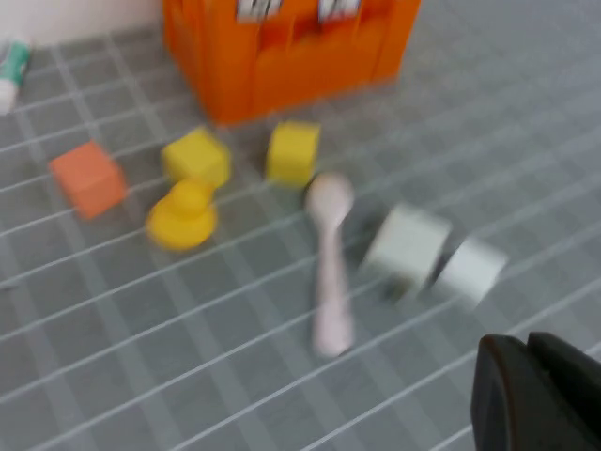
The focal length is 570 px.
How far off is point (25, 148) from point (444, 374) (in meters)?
0.360

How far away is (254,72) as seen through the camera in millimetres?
454

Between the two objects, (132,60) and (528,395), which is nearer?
(528,395)

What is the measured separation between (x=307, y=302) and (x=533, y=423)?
332 millimetres

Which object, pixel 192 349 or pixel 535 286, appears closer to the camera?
pixel 192 349

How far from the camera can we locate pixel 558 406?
0.082 metres

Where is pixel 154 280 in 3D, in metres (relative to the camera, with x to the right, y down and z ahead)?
(-0.101, 0.034, 0.404)

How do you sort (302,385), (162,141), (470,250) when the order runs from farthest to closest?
(162,141), (470,250), (302,385)

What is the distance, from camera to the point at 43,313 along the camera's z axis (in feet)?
1.259

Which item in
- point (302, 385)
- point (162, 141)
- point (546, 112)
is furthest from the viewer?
point (546, 112)

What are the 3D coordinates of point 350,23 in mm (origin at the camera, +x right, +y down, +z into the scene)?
(44, -171, 465)

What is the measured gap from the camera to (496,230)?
0.459m

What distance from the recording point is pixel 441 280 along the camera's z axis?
0.417 metres

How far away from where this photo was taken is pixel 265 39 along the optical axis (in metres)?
0.437

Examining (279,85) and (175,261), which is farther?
(279,85)

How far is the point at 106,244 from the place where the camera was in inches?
16.34

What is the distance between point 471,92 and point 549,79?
0.360 ft

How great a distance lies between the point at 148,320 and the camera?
38.8cm

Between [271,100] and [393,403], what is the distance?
26.9 cm

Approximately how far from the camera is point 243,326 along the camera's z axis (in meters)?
0.392

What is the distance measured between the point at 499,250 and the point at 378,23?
213mm

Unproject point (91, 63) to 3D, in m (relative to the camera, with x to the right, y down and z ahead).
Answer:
(-0.183, -0.151, 0.509)

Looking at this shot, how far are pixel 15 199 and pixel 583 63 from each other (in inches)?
22.63
